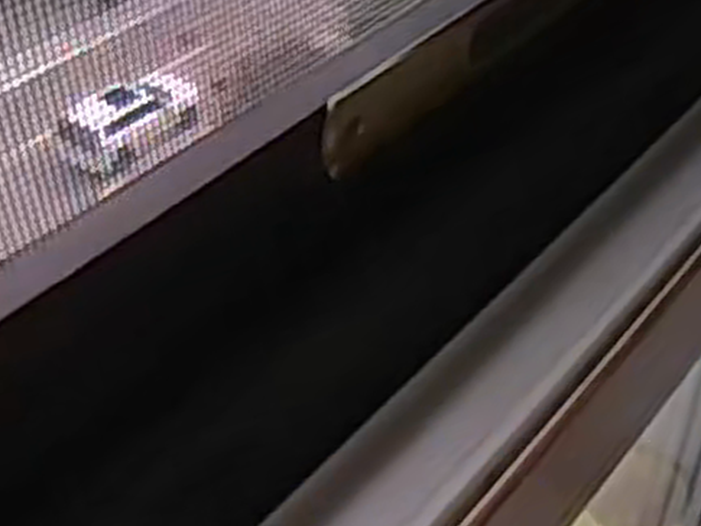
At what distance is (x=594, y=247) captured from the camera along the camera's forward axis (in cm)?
31.2

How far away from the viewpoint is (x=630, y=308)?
0.954 ft

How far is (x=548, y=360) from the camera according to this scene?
280 millimetres

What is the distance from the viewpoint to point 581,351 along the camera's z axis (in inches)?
11.05

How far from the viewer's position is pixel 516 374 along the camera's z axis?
0.909ft

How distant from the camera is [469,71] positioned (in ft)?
0.982

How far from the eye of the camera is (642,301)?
29.2 cm
